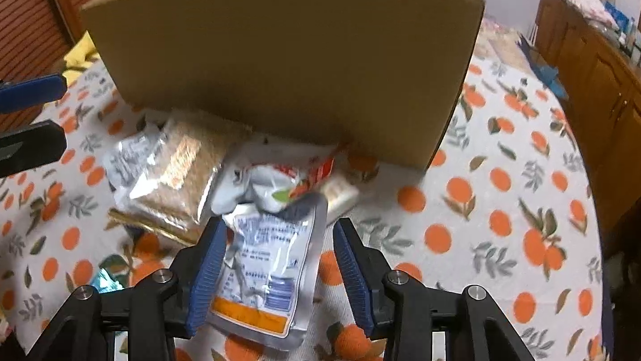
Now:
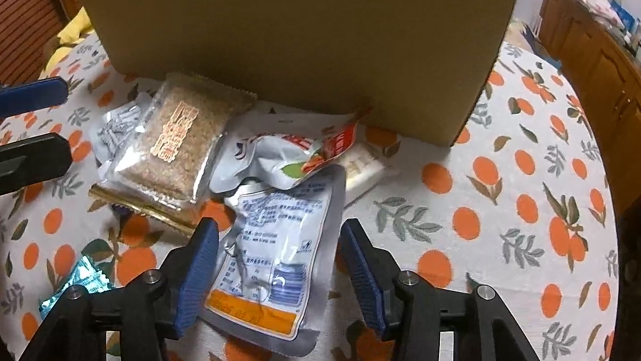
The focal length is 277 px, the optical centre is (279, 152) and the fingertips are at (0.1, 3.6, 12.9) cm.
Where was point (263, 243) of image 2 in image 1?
[258, 259]
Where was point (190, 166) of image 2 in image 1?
[194, 192]
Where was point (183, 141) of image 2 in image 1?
[188, 171]
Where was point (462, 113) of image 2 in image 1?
[434, 140]
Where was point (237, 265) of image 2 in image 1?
[235, 276]
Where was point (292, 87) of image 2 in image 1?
[282, 120]
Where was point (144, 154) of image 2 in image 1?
[154, 182]
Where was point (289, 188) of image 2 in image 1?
[278, 211]
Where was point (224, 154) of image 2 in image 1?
[223, 181]
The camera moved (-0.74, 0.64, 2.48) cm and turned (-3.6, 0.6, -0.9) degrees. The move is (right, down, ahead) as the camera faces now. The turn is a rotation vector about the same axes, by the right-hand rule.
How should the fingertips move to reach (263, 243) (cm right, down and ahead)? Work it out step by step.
Match in image 1: (258, 259)
Lens distortion: small
Corrected for the turn = (258, 259) rotated by (3.6, -0.6, 0.9) degrees = (254, 239)
Shift in x = 254 - 263 = -9 px, too small to triangulate
Depth by eye ≈ 10.9 cm
Right of the camera = (x - centre x) × depth / focal length = (263 - 279) × 10.9 / 277 = -0.6 cm
Down from the camera = (y - centre y) × depth / focal length = (243 - 152) × 10.9 / 277 = 3.6 cm
Offset = (right, down, depth) - fingertips = (-0.6, 3.6, 10.9) - (0.1, 3.6, 12.9) = (-0.7, 0.0, -2.0) cm
Would closing now pinch that exact spot? yes
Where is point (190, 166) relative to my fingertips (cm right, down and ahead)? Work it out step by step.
Match in image 1: (194, 192)
Lens distortion: small
Corrected for the turn = (194, 192) rotated by (3.6, -0.6, 0.9) degrees = (191, 173)
Shift in y = 173 - 166 = 7 px, too small to triangulate
Depth by eye ≈ 13.9 cm
Right of the camera = (x - centre x) × depth / focal length = (190 - 279) × 13.9 / 277 = -4.5 cm
Down from the camera = (y - centre y) × depth / focal length = (166 - 152) × 13.9 / 277 = 0.7 cm
Offset = (right, down, depth) - fingertips = (-4.5, 0.7, 13.9) - (0.1, 3.6, 12.9) = (-4.6, -2.9, 1.0) cm
Would closing now pinch that exact spot? no
